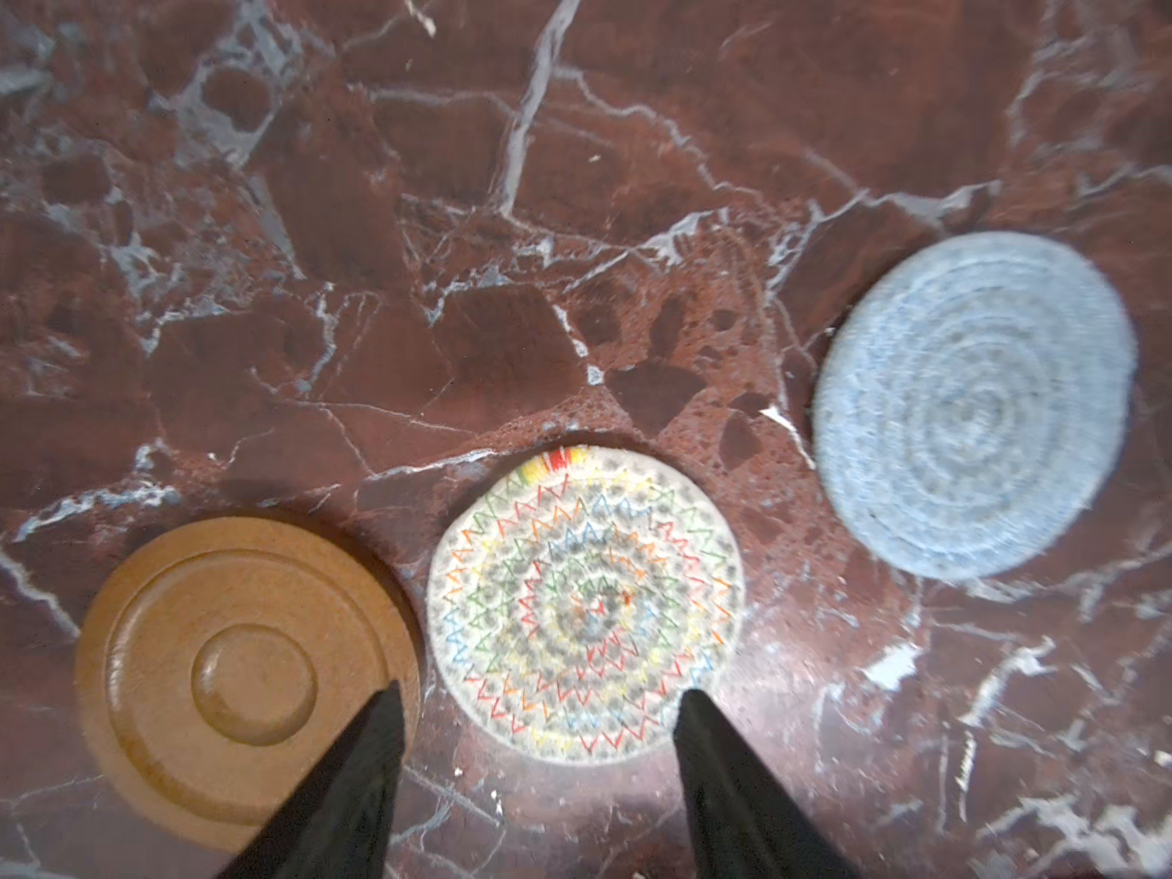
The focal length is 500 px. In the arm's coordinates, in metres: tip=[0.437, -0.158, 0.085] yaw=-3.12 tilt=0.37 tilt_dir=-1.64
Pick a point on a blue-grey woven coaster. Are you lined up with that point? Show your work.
Blue-grey woven coaster: at (971, 404)
Where the gripper would land: (527, 579)
Offset right in the picture ≈ 0.147 m
Offset up in the picture ≈ 0.054 m
Picture right, in the arm's axes = (cos(yaw), sin(yaw)) = (cos(-3.12), sin(-3.12)) = (-1.000, -0.022)
Picture up, in the arm's axes = (-sin(yaw), cos(yaw)) = (0.022, -1.000)
Move = offset right × picture right + offset up × picture up = 0.147 × (-1.000, -0.022) + 0.054 × (0.022, -1.000) = (-0.146, -0.057) m
Target = tip + move = (0.437, -0.158) + (-0.146, -0.057) = (0.291, -0.215) m
Distance to move = √((-0.146)² + (-0.057)²) = 0.157 m
Lined up (within 0.02 m)? 0.157 ≥ 0.02, so no
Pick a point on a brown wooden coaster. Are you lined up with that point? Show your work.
Brown wooden coaster: at (235, 679)
Where the gripper would land: (527, 579)
Offset right in the picture ≈ -0.096 m
Offset up in the picture ≈ -0.031 m
Picture right, in the arm's axes = (cos(yaw), sin(yaw)) = (cos(-3.12), sin(-3.12)) = (-1.000, -0.022)
Picture up, in the arm's axes = (-sin(yaw), cos(yaw)) = (0.022, -1.000)
Move = offset right × picture right + offset up × picture up = -0.096 × (-1.000, -0.022) + (-0.031) × (0.022, -1.000) = (0.095, 0.033) m
Target = tip + move = (0.437, -0.158) + (0.095, 0.033) = (0.532, -0.125) m
Distance to move = √(0.095² + 0.033²) = 0.101 m
Lined up (within 0.02 m)? 0.101 ≥ 0.02, so no
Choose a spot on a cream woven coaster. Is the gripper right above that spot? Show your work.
Cream woven coaster: at (587, 602)
Where the gripper would land: (527, 579)
Offset right in the picture ≈ 0.021 m
Offset up in the picture ≈ -0.008 m
Picture right, in the arm's axes = (cos(yaw), sin(yaw)) = (cos(-3.12), sin(-3.12)) = (-1.000, -0.022)
Picture up, in the arm's axes = (-sin(yaw), cos(yaw)) = (0.022, -1.000)
Move = offset right × picture right + offset up × picture up = 0.021 × (-1.000, -0.022) + (-0.008) × (0.022, -1.000) = (-0.021, 0.008) m
Target = tip + move = (0.437, -0.158) + (-0.021, 0.008) = (0.416, -0.150) m
Distance to move = √((-0.021)² + 0.008²) = 0.022 m
Lined up (within 0.02 m)? 0.022 ≥ 0.02, so no
